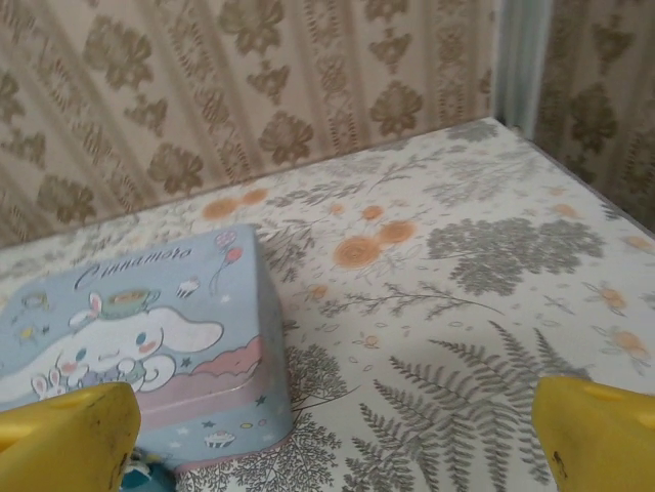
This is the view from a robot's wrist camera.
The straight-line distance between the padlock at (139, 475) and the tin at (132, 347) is 7 cm.
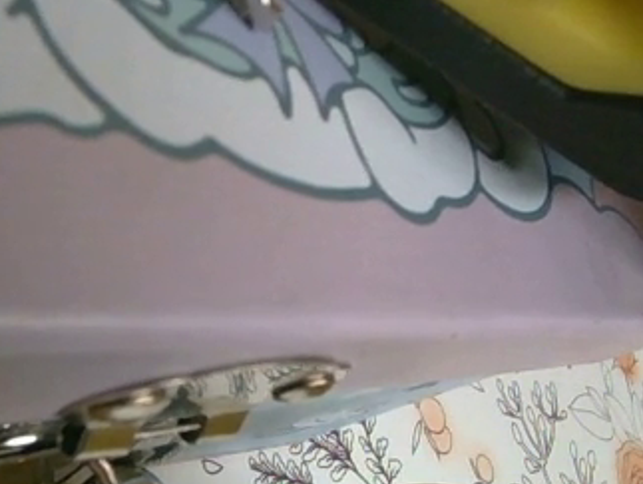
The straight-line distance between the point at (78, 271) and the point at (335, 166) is 2 cm.
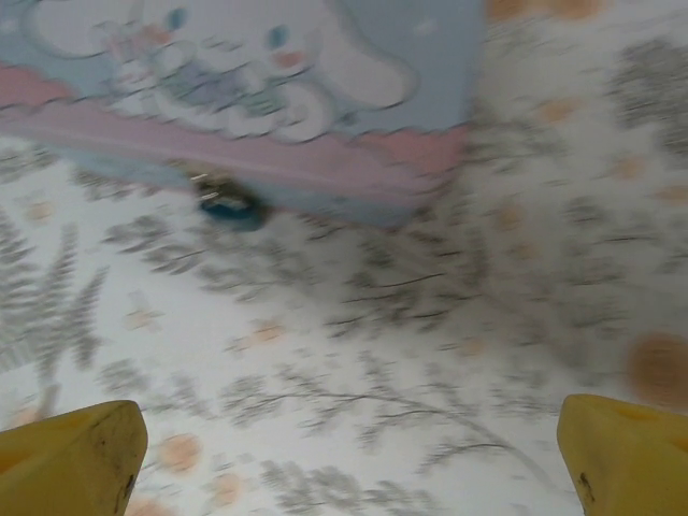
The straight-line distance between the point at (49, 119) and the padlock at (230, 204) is 7 cm.
